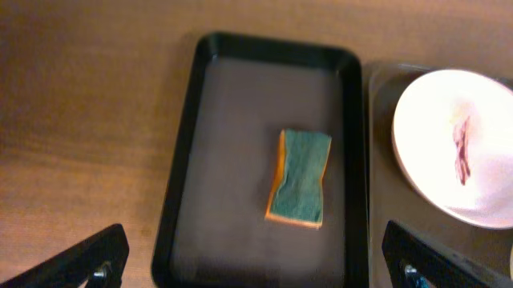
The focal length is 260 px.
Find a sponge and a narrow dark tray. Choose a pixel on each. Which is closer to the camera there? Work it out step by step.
Sponge: at (294, 205), depth ≈ 24.7 cm
Narrow dark tray: at (269, 85), depth ≈ 32.2 cm
Compare the depths: 24.7 < 32.2
Closer: sponge
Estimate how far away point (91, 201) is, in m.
0.266
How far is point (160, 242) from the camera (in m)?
0.237
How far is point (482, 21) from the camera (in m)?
0.382
